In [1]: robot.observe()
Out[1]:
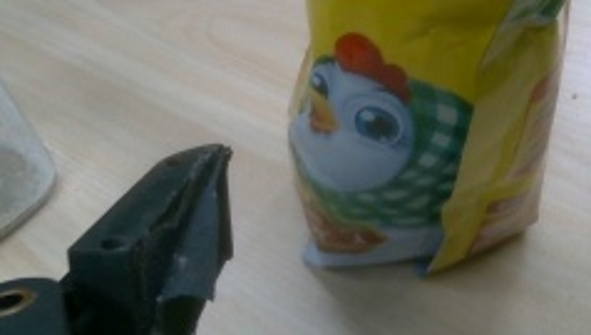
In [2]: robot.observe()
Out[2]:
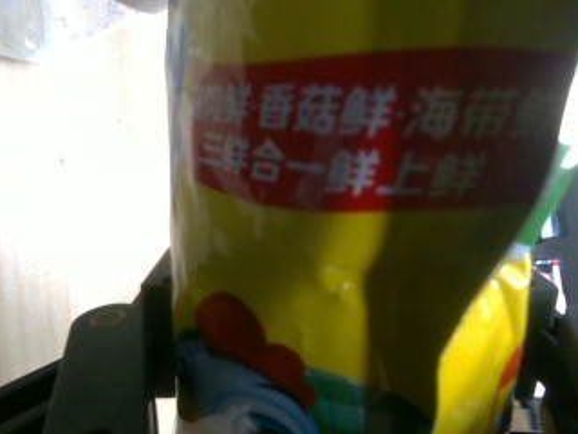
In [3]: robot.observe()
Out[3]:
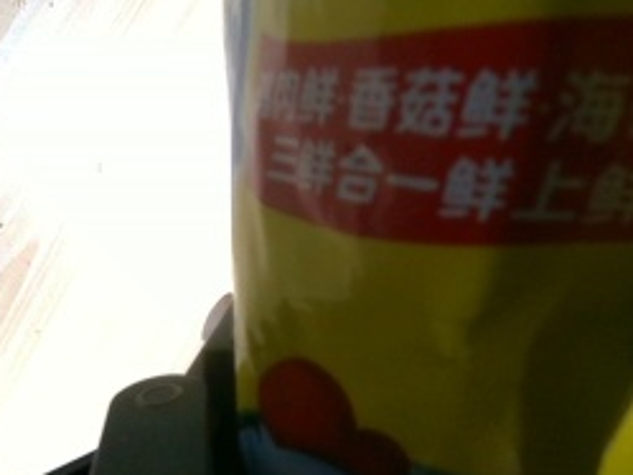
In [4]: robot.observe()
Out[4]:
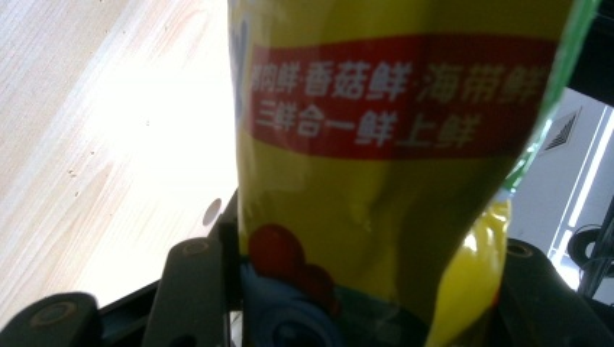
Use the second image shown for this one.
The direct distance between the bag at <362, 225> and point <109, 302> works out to 17.3 centimetres.
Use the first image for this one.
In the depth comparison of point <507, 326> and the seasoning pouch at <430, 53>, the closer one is the seasoning pouch at <430, 53>.
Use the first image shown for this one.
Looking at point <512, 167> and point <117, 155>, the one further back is point <117, 155>.
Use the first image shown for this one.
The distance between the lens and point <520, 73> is 10.0 centimetres.
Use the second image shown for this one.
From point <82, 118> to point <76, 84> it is 1.7 centimetres.
